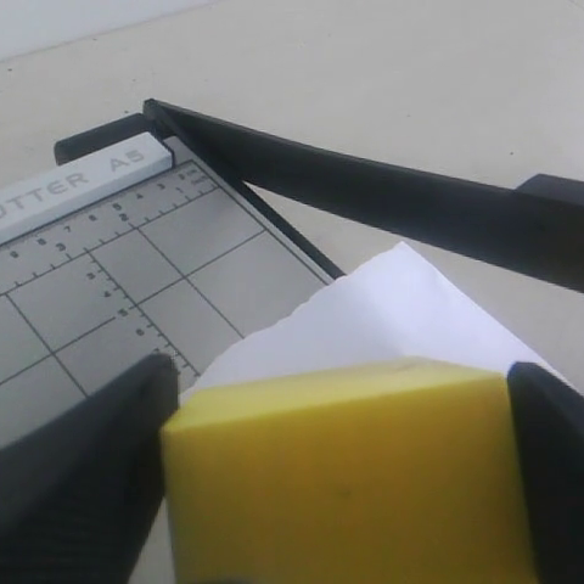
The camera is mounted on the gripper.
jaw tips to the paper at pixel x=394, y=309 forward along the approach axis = 10.2 centimeters.
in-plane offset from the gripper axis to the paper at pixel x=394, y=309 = Right 2.1 centimeters / down 2.6 centimeters.
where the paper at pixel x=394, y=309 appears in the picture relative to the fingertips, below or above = Above.
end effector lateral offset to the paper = Right 2.1 centimeters.
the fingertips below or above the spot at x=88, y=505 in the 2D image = Above.
